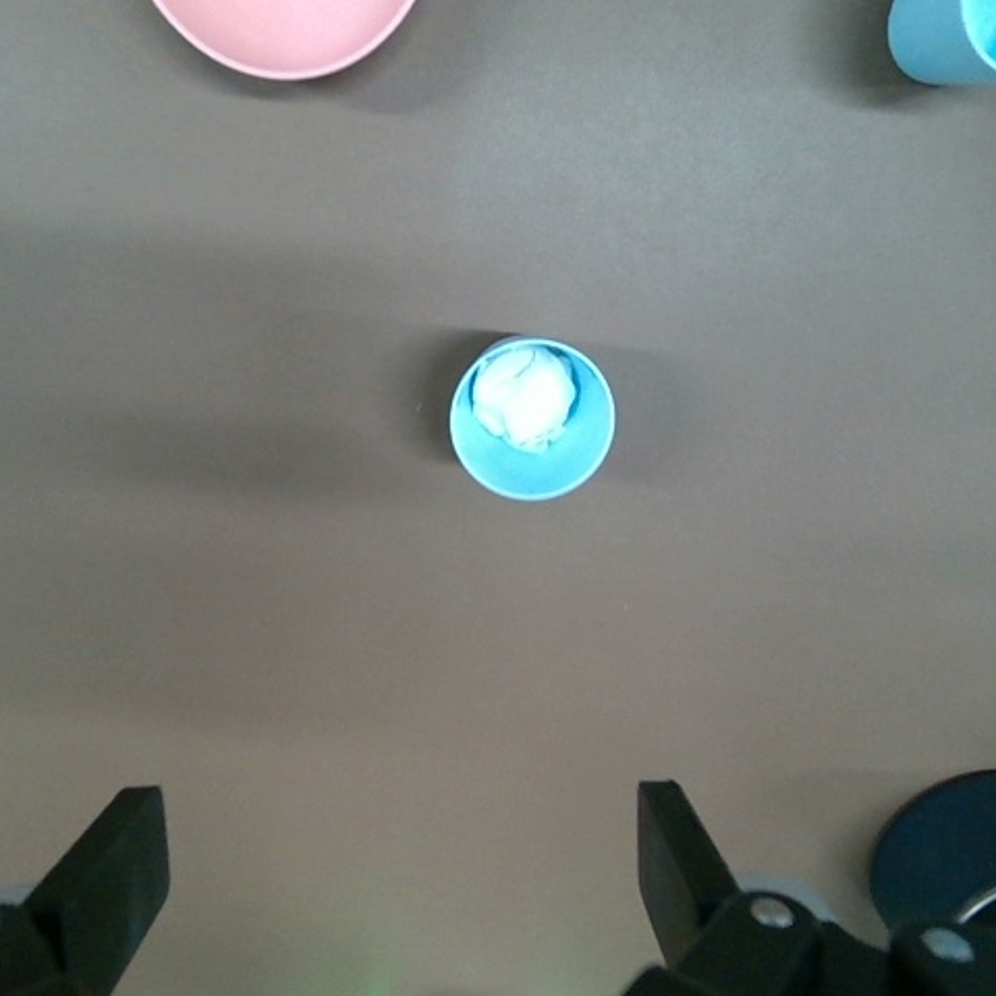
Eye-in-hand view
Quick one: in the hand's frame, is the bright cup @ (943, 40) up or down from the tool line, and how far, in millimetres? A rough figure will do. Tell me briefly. Move 235 millimeters up.
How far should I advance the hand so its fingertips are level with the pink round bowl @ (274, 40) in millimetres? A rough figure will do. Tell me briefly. Looks like 237 millimeters.
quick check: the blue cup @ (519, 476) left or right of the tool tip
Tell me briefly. My answer: right.
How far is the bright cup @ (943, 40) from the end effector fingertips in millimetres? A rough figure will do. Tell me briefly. 380 millimeters, roughly.
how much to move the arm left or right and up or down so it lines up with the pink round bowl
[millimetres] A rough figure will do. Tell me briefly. Move 72 millimeters to the left and 248 millimeters up.
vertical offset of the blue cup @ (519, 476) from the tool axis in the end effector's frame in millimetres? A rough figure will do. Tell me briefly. It's 43 millimeters up.
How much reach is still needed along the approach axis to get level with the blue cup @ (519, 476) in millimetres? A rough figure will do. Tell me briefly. Approximately 265 millimeters.
